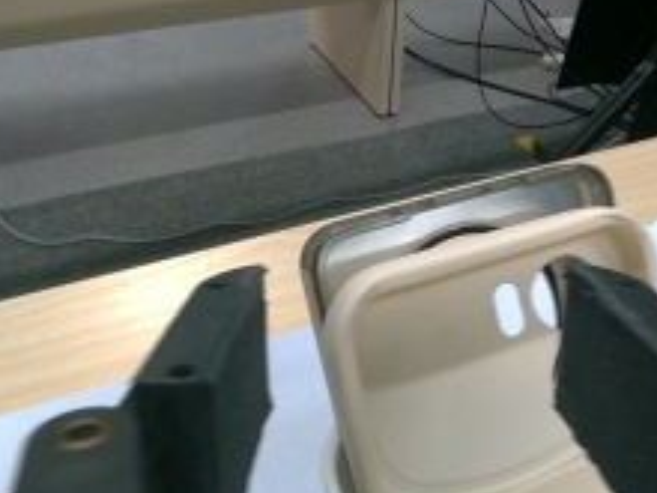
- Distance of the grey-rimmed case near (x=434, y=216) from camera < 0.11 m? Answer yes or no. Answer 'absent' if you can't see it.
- no
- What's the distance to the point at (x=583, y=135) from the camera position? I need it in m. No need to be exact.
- 1.4 m
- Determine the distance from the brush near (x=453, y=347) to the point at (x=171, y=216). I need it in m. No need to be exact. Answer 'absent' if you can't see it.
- absent
